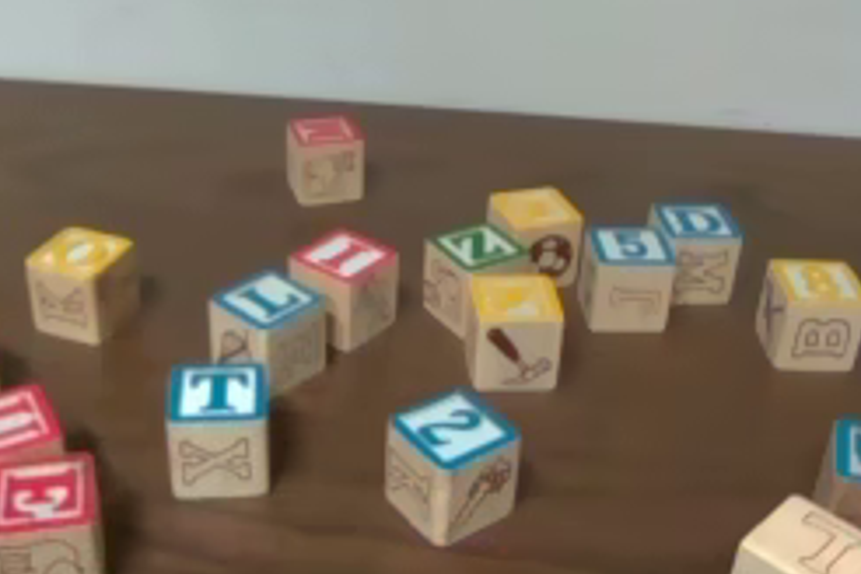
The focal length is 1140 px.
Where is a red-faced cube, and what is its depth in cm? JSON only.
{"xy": [344, 267], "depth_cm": 41.5}
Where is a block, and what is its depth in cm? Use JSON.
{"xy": [453, 442], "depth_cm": 33.3}
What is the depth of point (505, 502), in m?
0.349
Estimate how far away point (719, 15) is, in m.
0.580
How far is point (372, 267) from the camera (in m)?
0.418
